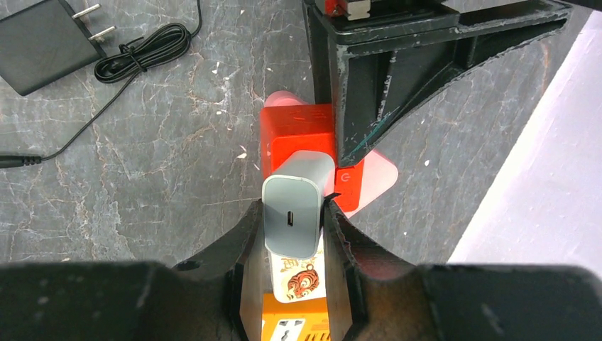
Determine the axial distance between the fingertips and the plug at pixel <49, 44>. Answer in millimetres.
77
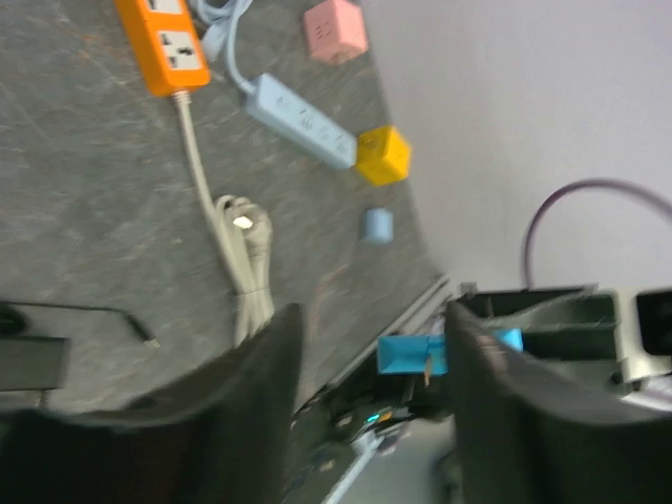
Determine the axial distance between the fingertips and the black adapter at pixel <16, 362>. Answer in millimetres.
49
